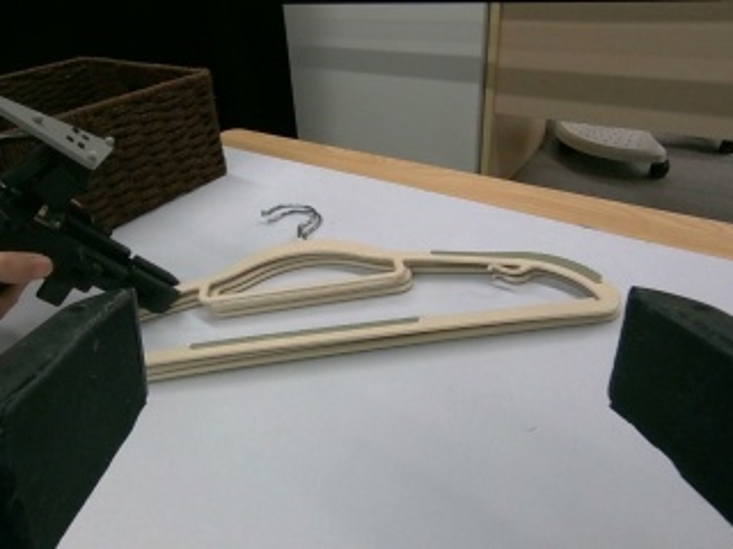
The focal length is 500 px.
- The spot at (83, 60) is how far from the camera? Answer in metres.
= 0.636
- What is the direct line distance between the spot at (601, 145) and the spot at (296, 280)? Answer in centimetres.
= 170.3
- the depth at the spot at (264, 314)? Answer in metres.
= 0.368
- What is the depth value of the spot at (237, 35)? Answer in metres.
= 1.478
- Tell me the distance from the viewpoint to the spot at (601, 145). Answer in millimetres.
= 1791
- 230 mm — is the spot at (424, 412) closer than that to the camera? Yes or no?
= no
